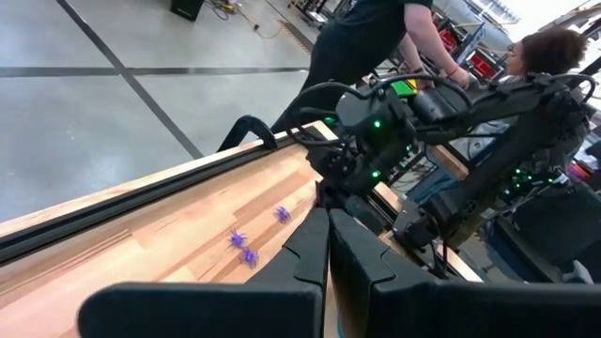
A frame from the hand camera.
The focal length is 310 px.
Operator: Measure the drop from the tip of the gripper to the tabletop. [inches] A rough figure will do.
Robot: 12
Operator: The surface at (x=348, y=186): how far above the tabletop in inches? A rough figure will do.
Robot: 6
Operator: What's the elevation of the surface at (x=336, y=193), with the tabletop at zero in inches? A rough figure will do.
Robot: 6
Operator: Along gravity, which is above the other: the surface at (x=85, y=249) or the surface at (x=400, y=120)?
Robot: surface at (x=400, y=120)
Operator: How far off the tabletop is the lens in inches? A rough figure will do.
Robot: 14
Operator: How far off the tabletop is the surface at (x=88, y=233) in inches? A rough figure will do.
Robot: 0
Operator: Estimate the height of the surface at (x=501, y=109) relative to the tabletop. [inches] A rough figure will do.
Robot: 14
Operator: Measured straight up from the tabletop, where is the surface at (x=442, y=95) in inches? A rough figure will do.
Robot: 13
